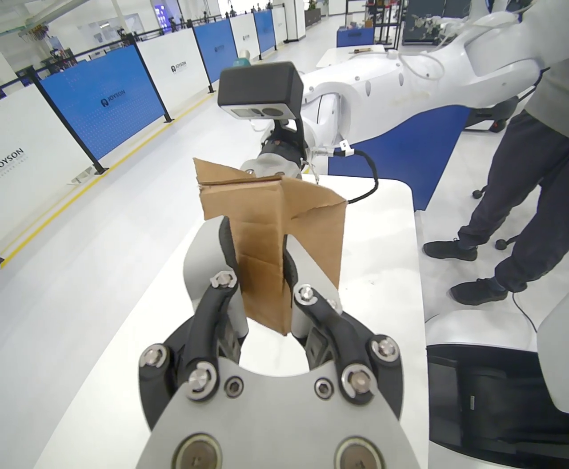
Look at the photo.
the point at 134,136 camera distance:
113.2 in
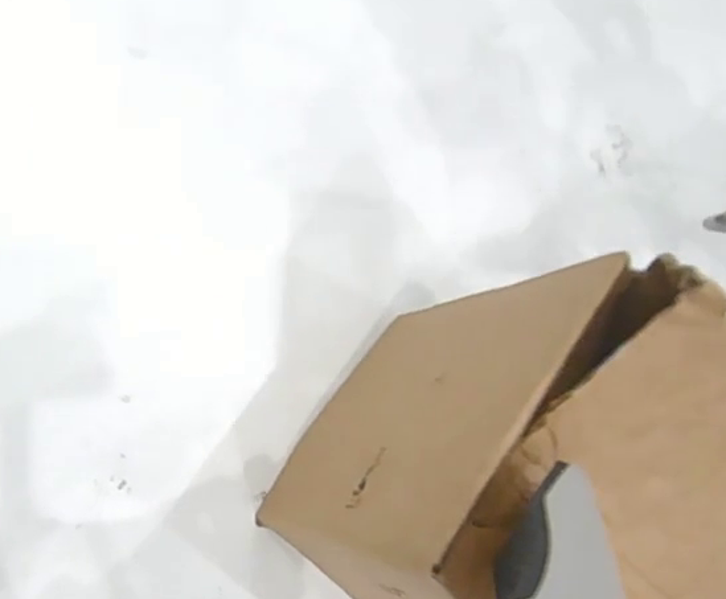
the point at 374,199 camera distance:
8.5 in
